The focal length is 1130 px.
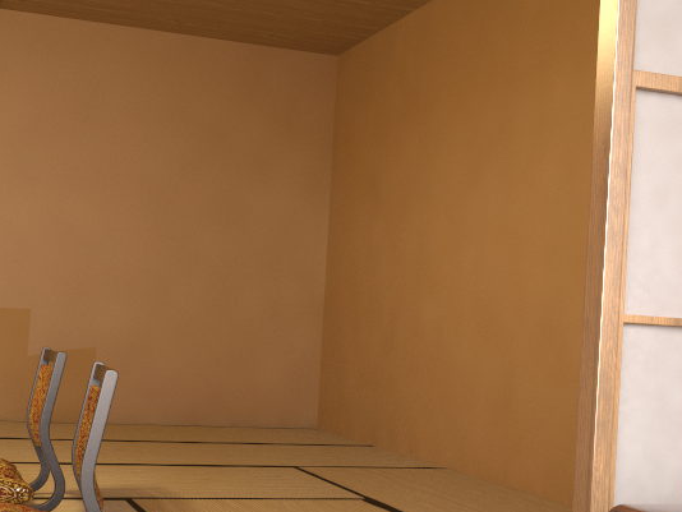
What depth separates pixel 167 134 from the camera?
723 centimetres

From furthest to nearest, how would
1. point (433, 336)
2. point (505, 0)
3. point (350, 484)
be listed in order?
1. point (433, 336)
2. point (505, 0)
3. point (350, 484)

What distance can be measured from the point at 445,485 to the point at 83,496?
2671mm

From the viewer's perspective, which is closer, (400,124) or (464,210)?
(464,210)

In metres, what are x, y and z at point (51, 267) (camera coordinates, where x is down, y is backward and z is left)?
(0.07, -6.94, 1.78)

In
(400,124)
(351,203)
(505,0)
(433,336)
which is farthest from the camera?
(351,203)

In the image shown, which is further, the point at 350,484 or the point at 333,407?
the point at 333,407

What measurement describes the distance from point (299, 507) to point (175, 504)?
0.46m

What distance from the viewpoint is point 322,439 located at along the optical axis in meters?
6.78

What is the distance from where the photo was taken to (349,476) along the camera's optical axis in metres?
5.14

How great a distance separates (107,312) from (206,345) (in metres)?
0.67

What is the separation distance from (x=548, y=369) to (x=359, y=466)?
3.85 feet

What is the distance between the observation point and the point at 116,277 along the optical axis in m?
7.08

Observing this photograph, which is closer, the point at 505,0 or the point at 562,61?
the point at 562,61

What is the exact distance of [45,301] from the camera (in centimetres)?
691

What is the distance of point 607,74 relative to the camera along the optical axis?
1.41 metres

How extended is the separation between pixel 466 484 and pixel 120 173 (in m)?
3.20

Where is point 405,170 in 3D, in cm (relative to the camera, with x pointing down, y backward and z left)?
(-48, -647, -36)

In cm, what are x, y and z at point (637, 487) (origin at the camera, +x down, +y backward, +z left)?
(50, -244, -64)

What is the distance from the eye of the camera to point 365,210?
22.9 feet

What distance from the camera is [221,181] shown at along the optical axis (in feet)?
24.1

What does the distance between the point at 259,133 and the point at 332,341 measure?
1443 mm

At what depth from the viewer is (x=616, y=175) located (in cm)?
139
